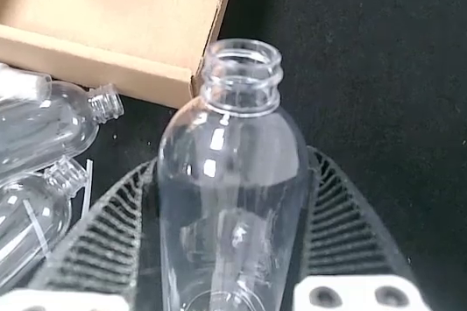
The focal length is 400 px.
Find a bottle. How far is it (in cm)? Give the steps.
Position in the image: (7, 137)
Endpoints: (19, 100), (44, 166)
Apparent size = √((44 - 19)² + (166 - 100)²) = 71 px
Real size ≈ 4.1 cm
Depth = focal length · real size / apparent size = 400 · 4.1 / 71 = 23.1 cm
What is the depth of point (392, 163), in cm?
23.1
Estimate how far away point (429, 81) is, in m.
0.248
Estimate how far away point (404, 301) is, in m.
0.079
